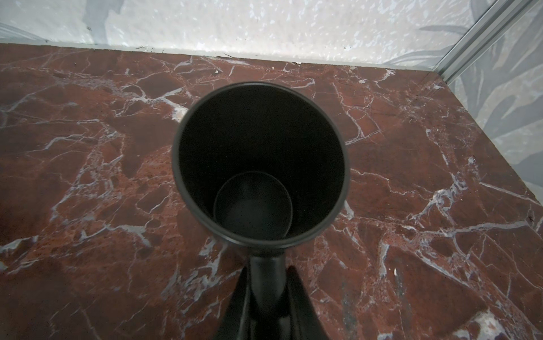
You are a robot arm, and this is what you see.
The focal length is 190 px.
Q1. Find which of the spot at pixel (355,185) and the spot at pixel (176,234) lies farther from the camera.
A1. spot at pixel (355,185)

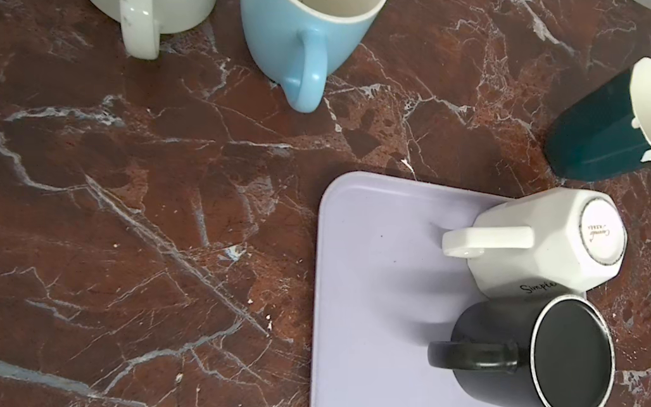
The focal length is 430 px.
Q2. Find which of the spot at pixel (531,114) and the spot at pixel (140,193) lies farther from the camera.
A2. spot at pixel (531,114)

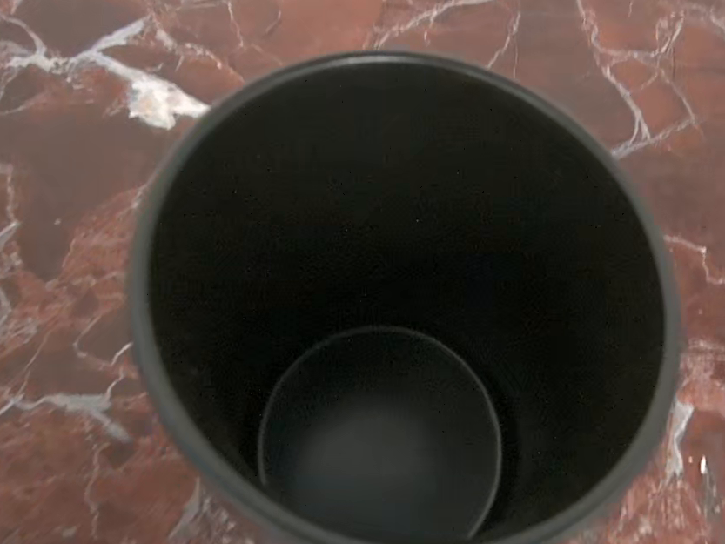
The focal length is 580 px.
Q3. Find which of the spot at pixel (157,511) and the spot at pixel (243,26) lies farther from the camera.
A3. spot at pixel (243,26)

